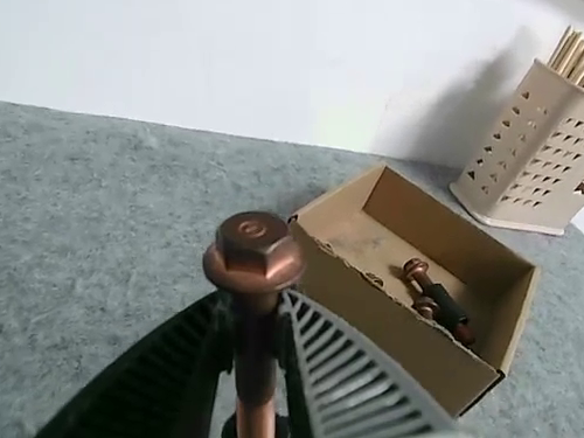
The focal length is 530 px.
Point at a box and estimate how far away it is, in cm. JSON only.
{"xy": [377, 221], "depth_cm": 47.1}
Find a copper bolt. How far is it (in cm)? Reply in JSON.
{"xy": [252, 262], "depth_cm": 10.3}
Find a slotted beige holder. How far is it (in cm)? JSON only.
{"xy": [558, 141], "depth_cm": 50.4}
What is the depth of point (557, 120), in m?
0.489
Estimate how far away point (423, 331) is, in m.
0.306
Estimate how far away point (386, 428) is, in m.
0.080
